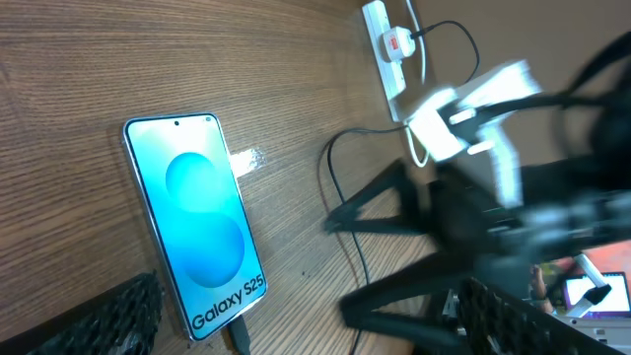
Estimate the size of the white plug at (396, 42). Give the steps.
True span ~ 4.9 cm
Opposite edges: (391, 29), (403, 58)
Span in pixels = sqrt((403 - 391)**2 + (58 - 29)**2) = 31 px
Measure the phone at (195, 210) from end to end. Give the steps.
True span ~ 14.4 cm
Opposite edges: (166, 117), (229, 320)
Span in pixels = sqrt((229 - 166)**2 + (320 - 117)**2) = 213 px
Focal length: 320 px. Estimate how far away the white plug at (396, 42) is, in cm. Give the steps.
Distance = focal length * true span / span in pixels = 320 * 4.9 / 31 = 50.6 cm
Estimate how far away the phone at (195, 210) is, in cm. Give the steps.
Distance = focal length * true span / span in pixels = 320 * 14.4 / 213 = 21.6 cm
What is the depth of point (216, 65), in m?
0.26
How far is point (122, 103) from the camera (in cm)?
19.6
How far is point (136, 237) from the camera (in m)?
0.19
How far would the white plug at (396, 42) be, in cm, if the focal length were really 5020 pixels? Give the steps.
Distance = focal length * true span / span in pixels = 5020 * 4.9 / 31 = 793.5 cm
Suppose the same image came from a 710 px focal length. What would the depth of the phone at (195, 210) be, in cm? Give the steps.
Distance = focal length * true span / span in pixels = 710 * 14.4 / 213 = 48.0 cm
